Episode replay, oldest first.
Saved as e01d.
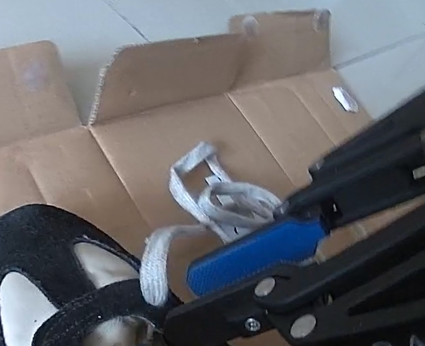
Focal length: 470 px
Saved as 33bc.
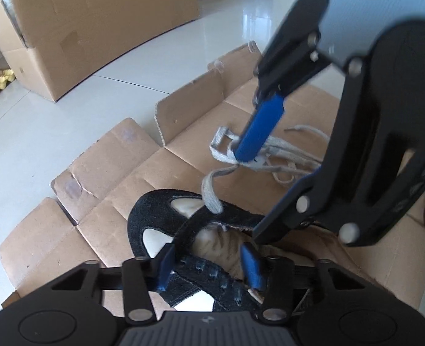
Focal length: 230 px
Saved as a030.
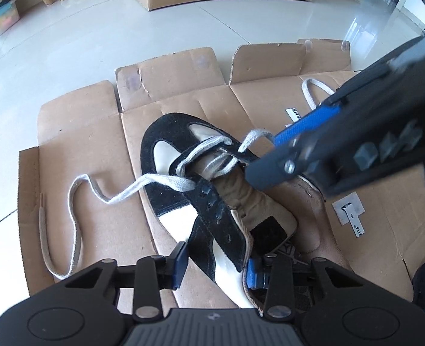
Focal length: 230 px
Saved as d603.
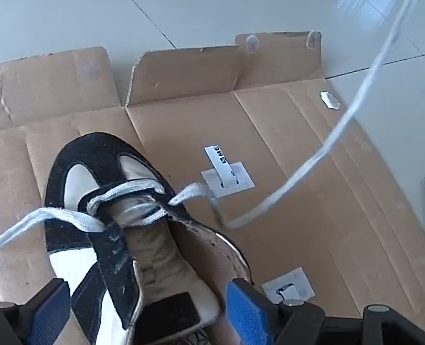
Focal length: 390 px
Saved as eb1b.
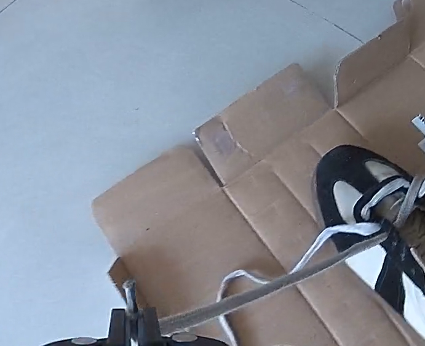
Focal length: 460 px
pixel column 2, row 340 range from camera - 43.1 centimetres
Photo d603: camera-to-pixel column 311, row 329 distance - 9.1 centimetres
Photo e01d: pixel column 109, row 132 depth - 31.2 centimetres
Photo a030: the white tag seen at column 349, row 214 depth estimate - 23.0 centimetres
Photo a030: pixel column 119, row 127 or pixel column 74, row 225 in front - Pixel column 74, row 225
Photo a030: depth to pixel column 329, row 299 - 5.7 centimetres
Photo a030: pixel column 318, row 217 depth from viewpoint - 15.8 centimetres
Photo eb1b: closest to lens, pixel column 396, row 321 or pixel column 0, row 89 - Pixel column 396, row 321
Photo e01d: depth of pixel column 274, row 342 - 27.1 centimetres
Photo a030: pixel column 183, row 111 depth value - 27.4 centimetres
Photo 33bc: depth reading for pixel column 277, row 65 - 13.0 centimetres
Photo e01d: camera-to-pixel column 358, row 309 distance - 10.3 centimetres
